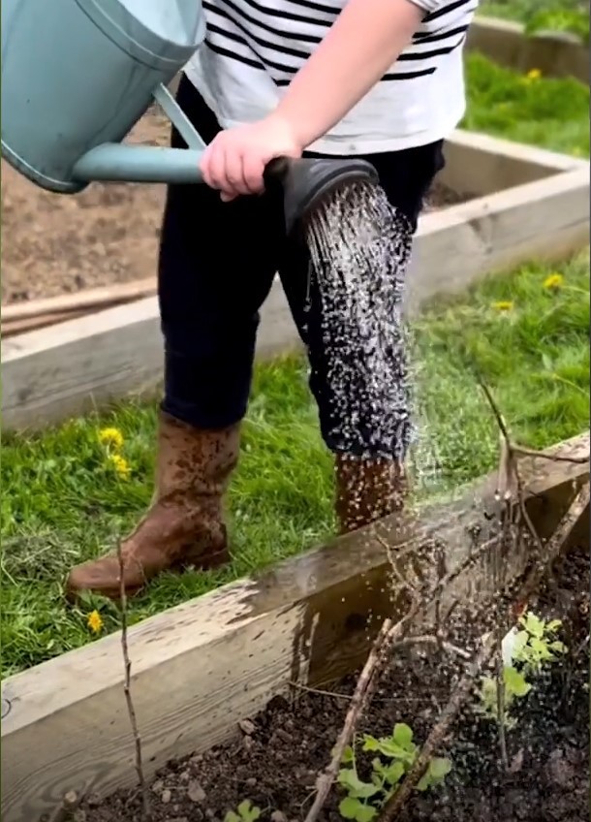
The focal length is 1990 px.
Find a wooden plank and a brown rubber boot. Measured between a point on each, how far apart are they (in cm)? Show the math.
Wooden plank: at (498, 234), depth: about 483.2 cm
Brown rubber boot: at (172, 512), depth: about 355.7 cm
Gap in the image plane: about 93.9 cm
Depth gap = 483.2 - 355.7 = 127.5 cm
Distance = sqrt(gap in the image plane^2 + depth gap^2) = sqrt(93.9^2 + 127.5^2) = 158.3 cm
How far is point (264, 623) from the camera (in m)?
3.17
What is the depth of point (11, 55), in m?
2.84
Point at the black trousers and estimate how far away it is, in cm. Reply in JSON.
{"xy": [243, 277], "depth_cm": 336.6}
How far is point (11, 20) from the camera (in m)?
2.83
